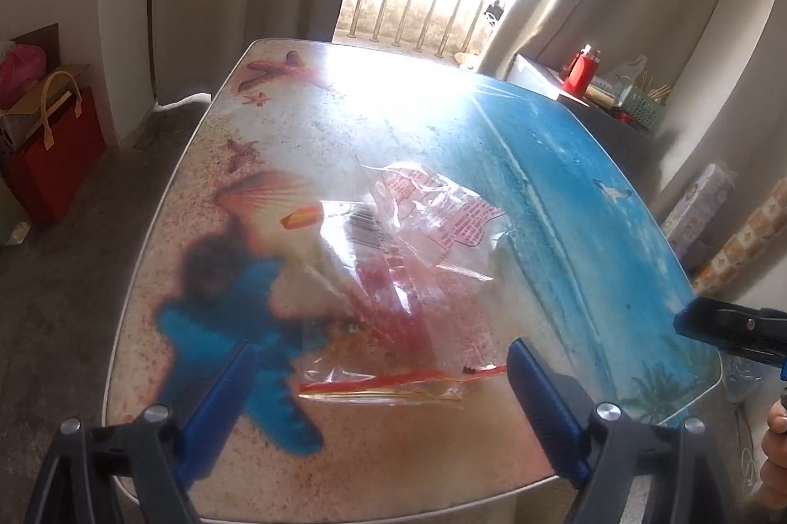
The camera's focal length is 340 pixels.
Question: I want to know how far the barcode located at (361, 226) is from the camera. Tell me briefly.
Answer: The camera sees the barcode located at (361, 226) at a depth of 238mm.

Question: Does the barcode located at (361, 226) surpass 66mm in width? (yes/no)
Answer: no

